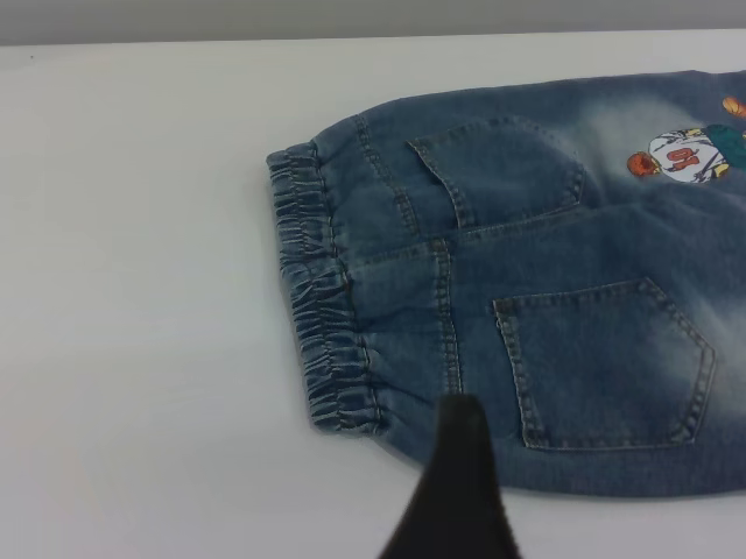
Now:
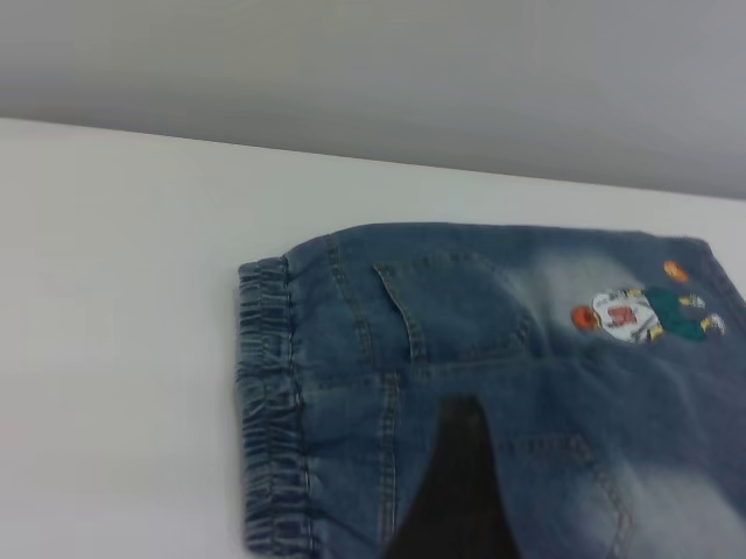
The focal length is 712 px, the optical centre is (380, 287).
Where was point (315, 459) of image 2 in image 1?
[371, 335]
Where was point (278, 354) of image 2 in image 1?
[319, 239]
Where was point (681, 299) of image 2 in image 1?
[743, 134]
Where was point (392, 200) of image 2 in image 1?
[420, 77]
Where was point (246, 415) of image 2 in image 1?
[295, 299]
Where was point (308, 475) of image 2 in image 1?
[366, 350]
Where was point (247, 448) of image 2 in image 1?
[301, 331]
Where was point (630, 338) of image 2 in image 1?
[693, 179]
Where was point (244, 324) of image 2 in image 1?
[280, 214]
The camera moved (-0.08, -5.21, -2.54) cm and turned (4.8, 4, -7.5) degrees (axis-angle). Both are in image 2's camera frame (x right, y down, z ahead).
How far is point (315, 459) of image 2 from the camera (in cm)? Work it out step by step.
In image 1: (371, 335)
Lens distortion: small
Without the rotation = (371, 335) rotated by (-4.8, -4, 7.5) degrees = (311, 391)
Shift in y = 391 - 459 = -68 px
Pixels from centre = 391 - 287 = 104 px
Depth = (focal length * move down - pixels from centre * move ahead) / shift = (712 * (-5.21) - 104 * (-2.54)) / (-68) = (-3709.52 - (-264.16)) / (-68) = -3445.36 / (-68) = 50.7 cm
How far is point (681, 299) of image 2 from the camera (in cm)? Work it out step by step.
In image 1: (743, 134)
Lens distortion: small
Without the rotation = (743, 134) rotated by (-4.8, -4, 7.5) degrees = (691, 242)
Shift in y = 242 - 299 = -57 px
Pixels from centre = 242 - 287 = -45 px
Depth = (focal length * move down - pixels from centre * move ahead) / shift = (712 * (-5.21) - (-45) * (-2.54)) / (-57) = (-3709.52 - 114.3) / (-57) = -3823.82 / (-57) = 67.1 cm
